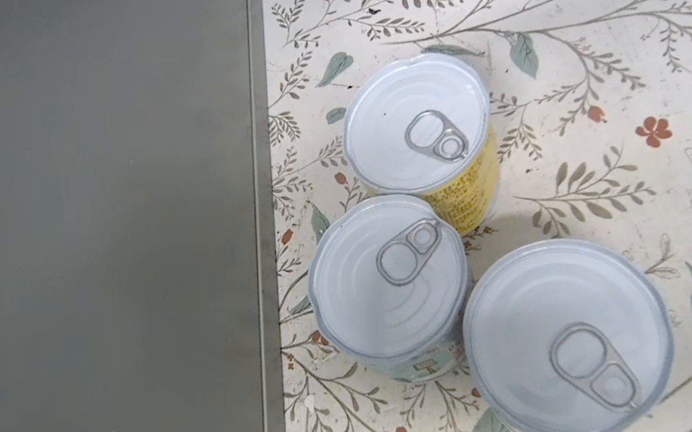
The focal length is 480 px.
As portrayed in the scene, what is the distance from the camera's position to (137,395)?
181 millimetres

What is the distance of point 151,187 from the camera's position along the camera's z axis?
0.23 metres

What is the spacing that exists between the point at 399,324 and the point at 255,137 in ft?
0.61

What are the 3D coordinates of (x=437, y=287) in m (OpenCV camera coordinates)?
(0.040, 0.030, 0.206)

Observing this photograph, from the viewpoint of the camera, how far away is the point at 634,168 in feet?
0.84

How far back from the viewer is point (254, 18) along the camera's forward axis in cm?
39.9

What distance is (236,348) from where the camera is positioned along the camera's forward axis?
0.25 metres

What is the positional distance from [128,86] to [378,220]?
0.13 meters

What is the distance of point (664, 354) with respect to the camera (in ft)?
0.54

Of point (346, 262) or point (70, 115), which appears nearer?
point (70, 115)

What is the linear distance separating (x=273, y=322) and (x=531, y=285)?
0.16 metres

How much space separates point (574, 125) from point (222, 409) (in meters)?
0.24

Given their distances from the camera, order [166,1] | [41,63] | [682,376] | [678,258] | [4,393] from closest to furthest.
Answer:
[4,393] < [41,63] < [682,376] < [678,258] < [166,1]

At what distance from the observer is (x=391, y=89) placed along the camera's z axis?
0.849 feet

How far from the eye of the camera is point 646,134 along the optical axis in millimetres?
261

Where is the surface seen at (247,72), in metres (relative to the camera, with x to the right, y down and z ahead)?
(-0.071, -0.094, 0.361)

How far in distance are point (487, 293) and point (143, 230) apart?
0.490 feet

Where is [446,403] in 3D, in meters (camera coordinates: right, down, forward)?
(0.052, 0.093, 0.240)

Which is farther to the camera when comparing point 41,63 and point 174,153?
point 174,153

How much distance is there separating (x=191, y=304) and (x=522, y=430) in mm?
156

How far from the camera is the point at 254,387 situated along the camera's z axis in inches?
10.03

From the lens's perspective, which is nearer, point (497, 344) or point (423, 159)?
point (497, 344)

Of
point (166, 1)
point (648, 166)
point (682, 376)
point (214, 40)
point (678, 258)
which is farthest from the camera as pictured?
point (214, 40)
